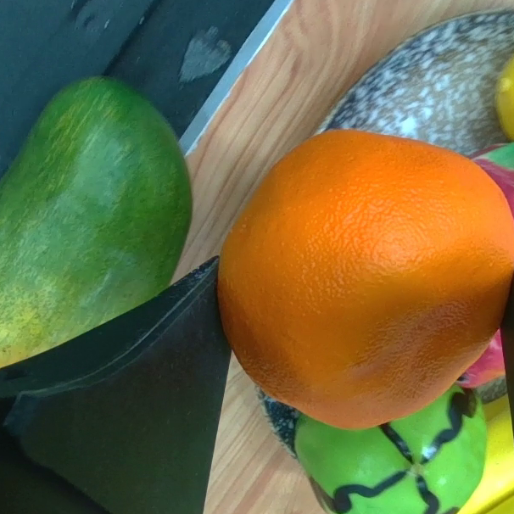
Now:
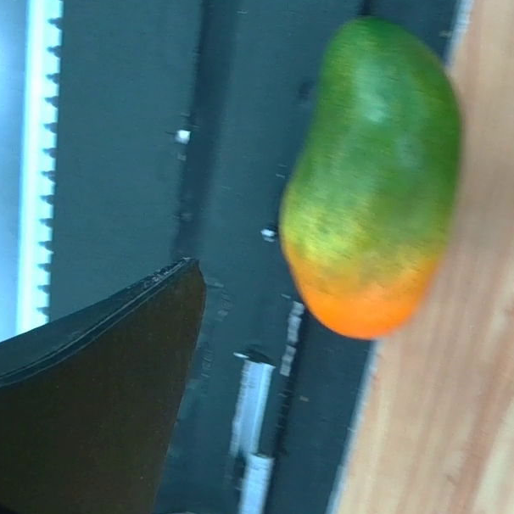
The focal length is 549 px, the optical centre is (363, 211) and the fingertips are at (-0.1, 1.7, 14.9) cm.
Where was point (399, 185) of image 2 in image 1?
[102, 276]
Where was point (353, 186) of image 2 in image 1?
[40, 264]
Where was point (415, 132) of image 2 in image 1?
[137, 222]
